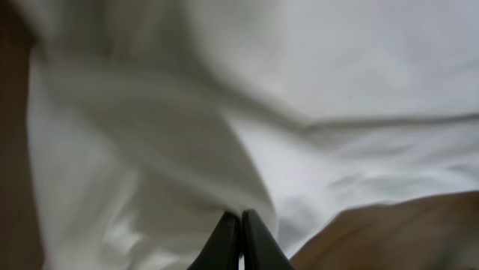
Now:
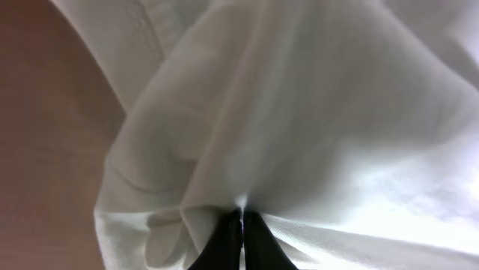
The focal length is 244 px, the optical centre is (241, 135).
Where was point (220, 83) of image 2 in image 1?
[54, 90]
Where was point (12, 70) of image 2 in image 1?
out of view
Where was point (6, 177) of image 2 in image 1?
out of view
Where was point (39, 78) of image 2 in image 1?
out of view
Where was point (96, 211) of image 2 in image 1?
out of view
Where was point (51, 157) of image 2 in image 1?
out of view
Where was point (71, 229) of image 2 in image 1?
out of view
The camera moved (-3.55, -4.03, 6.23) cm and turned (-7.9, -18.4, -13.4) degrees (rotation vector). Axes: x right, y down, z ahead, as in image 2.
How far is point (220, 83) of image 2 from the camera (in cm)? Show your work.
Match in image 1: (54, 90)
Lens distortion: small
Corrected for the turn = (54, 90) rotated by (7.9, 18.4, 13.4) degrees = (168, 35)
Disparity in x = 168 − 220 = -52 px
Pixels from centre = 168 − 241 = -73 px
Depth = (focal length × move right − pixels from centre × move ahead) / disparity = (244 × (-3.55) − (-73) × 6.23) / (-52) = (-866.2 − (-454.79)) / (-52) = -411.41 / (-52) = 7.9 cm
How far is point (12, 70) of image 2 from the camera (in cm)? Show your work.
Match in image 1: out of view, so can't triangulate
Depth ≈ 6.8 cm
